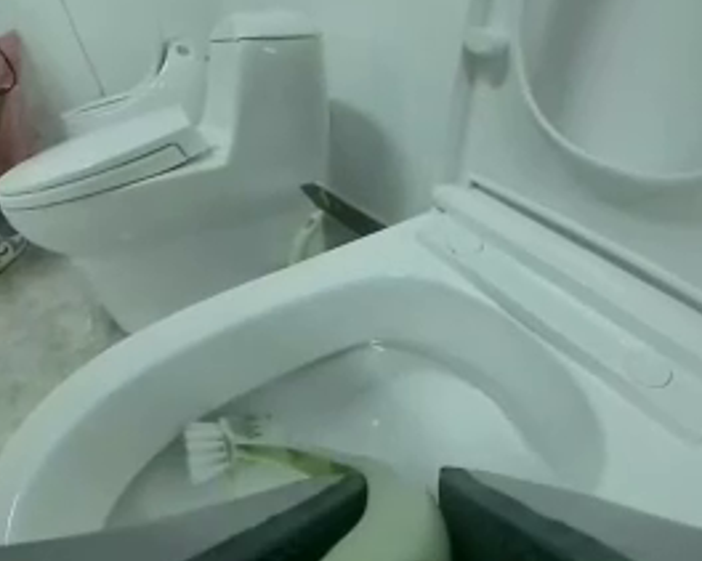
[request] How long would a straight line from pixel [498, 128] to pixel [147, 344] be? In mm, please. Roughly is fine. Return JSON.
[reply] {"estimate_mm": 362}
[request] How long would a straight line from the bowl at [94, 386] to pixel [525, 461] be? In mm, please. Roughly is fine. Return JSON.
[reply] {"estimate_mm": 369}
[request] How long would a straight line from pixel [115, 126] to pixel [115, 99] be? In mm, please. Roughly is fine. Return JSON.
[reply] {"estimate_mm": 982}
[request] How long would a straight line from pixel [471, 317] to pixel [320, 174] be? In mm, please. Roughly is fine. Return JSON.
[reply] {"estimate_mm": 630}
